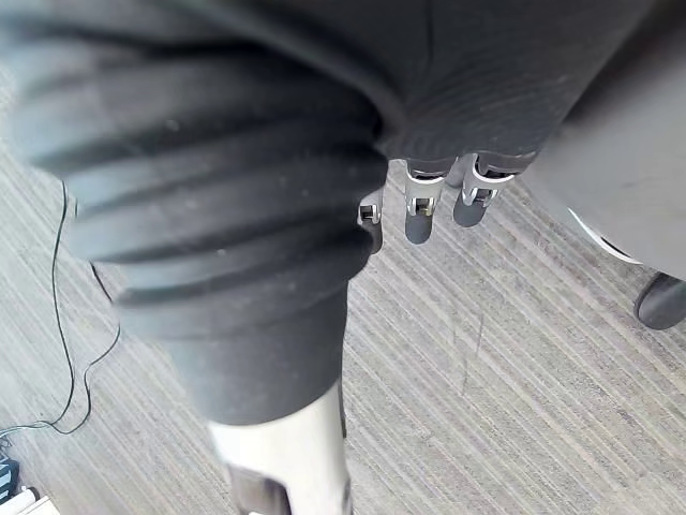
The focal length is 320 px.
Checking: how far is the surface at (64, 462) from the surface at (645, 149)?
151.5 centimeters
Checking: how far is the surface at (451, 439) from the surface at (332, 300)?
69.3 centimeters
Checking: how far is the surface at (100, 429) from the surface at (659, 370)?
135.2 centimeters
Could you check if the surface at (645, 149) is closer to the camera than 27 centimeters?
yes
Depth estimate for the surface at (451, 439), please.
63.4 centimeters
